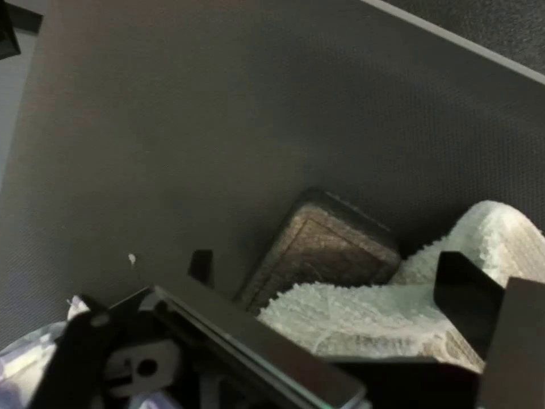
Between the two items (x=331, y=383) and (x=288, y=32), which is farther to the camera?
(x=288, y=32)

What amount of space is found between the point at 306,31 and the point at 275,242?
0.340 feet

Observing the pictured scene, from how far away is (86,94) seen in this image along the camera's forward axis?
0.21m

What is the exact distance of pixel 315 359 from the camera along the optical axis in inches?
3.32

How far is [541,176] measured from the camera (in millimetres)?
204

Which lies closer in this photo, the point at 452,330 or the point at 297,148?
the point at 452,330

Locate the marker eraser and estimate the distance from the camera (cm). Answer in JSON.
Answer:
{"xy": [331, 245], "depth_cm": 20.7}

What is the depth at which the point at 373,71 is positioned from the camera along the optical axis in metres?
0.20

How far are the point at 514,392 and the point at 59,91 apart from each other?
228mm

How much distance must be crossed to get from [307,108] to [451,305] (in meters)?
0.11

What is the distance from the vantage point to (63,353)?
8.6 centimetres

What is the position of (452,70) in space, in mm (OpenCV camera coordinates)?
(82, -61, 196)

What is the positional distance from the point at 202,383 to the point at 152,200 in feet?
0.49

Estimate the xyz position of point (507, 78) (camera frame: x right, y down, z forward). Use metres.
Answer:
(0.106, -0.057, 0.195)

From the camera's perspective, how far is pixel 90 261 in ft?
0.80

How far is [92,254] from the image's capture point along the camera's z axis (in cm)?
24.3

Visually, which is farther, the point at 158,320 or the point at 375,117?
the point at 375,117

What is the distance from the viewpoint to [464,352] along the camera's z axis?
0.18 m

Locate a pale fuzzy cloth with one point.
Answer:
(365, 313)
